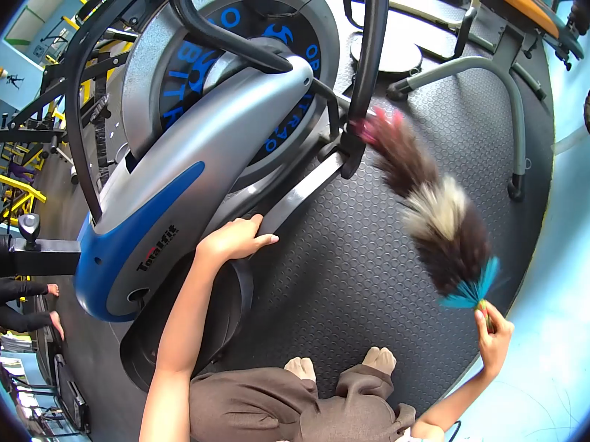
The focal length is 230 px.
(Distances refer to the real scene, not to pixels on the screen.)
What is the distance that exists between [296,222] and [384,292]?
0.919ft

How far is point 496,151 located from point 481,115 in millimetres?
137

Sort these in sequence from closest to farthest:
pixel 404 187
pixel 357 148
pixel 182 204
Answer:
1. pixel 404 187
2. pixel 182 204
3. pixel 357 148

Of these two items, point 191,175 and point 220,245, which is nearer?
point 220,245

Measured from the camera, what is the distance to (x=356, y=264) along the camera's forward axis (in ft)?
1.699

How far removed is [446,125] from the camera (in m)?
0.514

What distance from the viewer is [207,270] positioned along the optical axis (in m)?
0.258

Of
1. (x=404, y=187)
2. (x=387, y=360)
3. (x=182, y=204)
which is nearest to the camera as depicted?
(x=404, y=187)

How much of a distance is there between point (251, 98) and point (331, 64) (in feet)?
0.865

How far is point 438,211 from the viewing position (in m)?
0.265

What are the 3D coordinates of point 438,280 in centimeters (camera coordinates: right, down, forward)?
(20.1, 8.6, 26.6)

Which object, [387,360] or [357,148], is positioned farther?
[387,360]

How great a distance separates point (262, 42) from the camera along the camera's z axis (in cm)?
27.3

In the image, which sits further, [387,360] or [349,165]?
[387,360]

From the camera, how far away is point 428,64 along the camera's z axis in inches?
21.90

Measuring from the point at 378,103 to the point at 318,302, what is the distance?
0.586 m

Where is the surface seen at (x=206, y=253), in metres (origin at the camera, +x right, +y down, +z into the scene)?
(-0.109, 0.041, 0.263)

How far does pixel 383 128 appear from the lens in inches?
11.57

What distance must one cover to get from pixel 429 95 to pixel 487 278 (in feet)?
1.921

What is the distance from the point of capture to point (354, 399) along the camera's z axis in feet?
0.636

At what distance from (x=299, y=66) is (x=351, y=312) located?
0.523 meters

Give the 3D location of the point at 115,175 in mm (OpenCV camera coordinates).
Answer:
(-281, -69, 267)

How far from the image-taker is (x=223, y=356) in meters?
0.564
